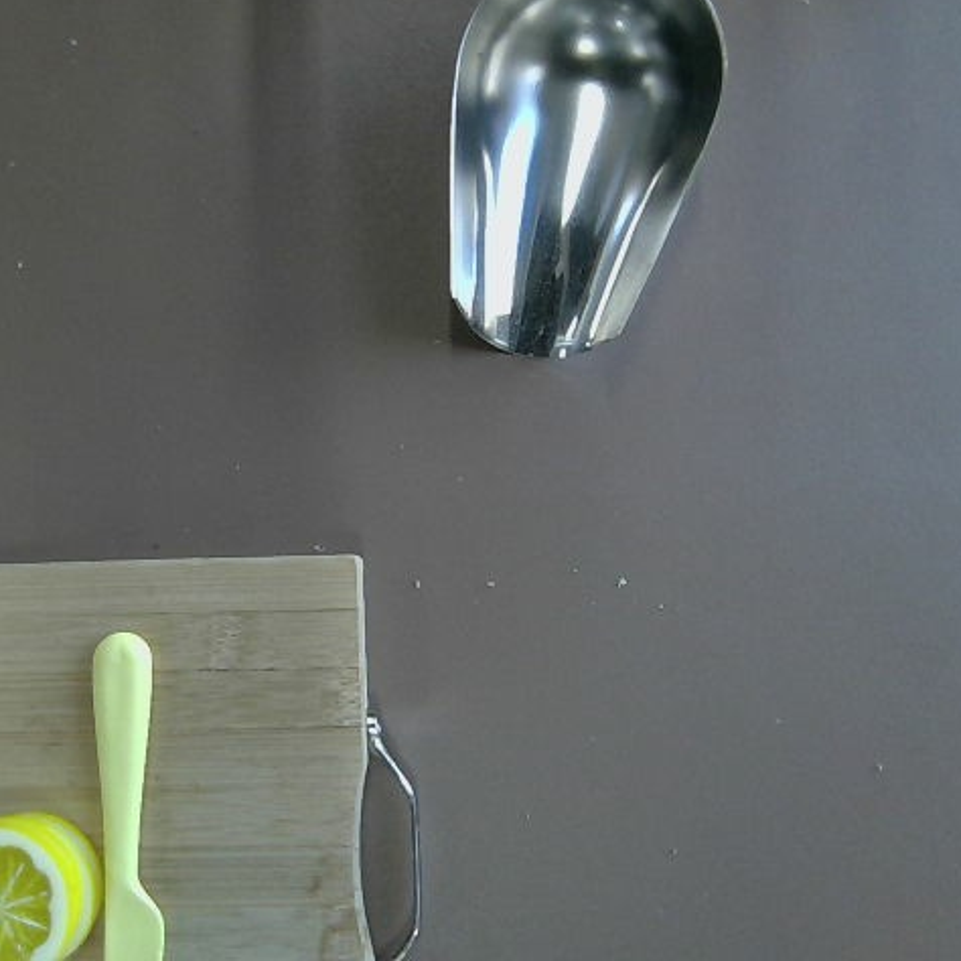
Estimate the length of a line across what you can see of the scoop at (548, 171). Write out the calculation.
True size ≈ 9.0 cm
Edges: (451, 169), (692, 174)
Apparent size = √((692 - 451)² + (174 - 169)²) = 241 px
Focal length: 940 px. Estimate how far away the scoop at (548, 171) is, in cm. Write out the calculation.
Distance from the camera = focal length × true size / apparent size = 940 × 9.0 / 241 = 35.1 cm
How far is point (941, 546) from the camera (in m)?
0.366
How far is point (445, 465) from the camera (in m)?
0.376
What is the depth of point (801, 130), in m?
0.375
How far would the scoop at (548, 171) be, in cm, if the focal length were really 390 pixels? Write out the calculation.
Distance from the camera = focal length × true size / apparent size = 390 × 9.0 / 241 = 14.6 cm
